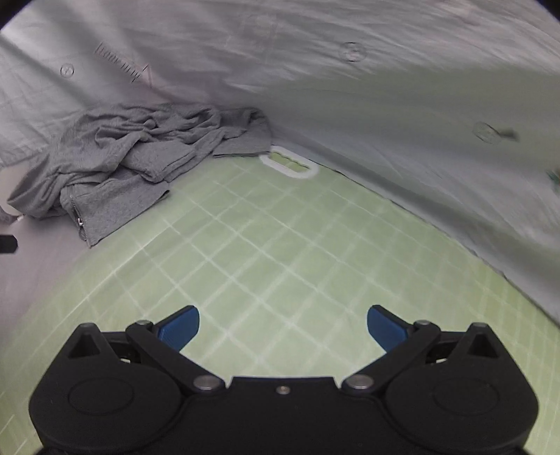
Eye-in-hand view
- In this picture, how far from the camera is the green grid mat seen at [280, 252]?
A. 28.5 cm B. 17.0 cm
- A.
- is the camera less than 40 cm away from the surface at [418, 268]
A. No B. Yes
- B.
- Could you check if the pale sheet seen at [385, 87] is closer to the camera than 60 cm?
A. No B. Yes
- B.
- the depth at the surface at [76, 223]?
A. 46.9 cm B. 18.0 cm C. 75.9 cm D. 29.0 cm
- D.
